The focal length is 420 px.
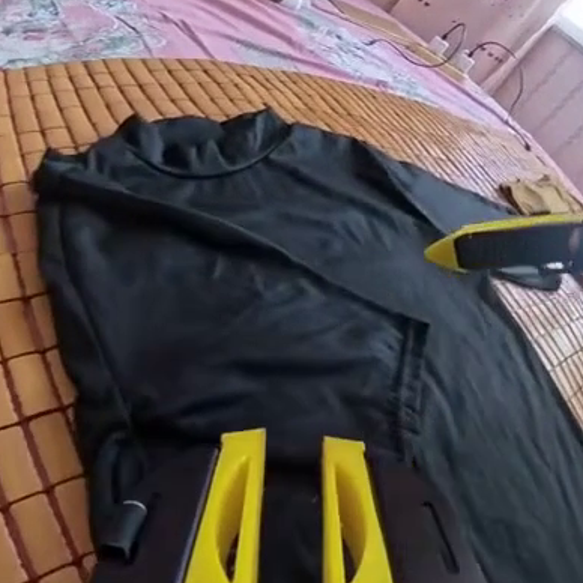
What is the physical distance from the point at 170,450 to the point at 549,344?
542mm

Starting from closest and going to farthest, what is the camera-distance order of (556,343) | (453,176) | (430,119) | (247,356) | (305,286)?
(247,356), (305,286), (556,343), (453,176), (430,119)

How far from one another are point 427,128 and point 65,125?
2.311ft

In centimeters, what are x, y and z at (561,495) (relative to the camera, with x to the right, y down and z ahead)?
(30.6, 20.3, 37.4)

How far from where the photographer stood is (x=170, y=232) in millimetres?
381

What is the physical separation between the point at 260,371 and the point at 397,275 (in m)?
0.229

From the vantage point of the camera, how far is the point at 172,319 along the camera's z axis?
323 millimetres

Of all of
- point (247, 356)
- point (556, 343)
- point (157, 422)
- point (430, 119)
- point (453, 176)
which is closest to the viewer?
point (157, 422)

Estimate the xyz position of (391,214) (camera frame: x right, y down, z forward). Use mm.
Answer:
(128, -105, 556)

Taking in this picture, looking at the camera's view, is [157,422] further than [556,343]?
No

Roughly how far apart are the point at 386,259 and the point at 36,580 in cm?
45.3

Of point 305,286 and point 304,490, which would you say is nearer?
point 304,490

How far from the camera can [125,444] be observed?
0.245 m

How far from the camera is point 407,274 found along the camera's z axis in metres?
0.493

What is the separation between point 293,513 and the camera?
9.92 inches

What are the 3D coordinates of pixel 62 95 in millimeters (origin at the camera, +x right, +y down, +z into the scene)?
(-280, -268, 486)

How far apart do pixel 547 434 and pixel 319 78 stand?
735mm

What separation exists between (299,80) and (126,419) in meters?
0.704

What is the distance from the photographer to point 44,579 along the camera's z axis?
172 millimetres

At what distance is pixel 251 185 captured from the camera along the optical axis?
0.477 metres

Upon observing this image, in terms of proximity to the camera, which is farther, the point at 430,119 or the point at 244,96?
the point at 430,119

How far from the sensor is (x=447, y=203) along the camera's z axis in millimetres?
662

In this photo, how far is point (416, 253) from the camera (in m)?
0.529
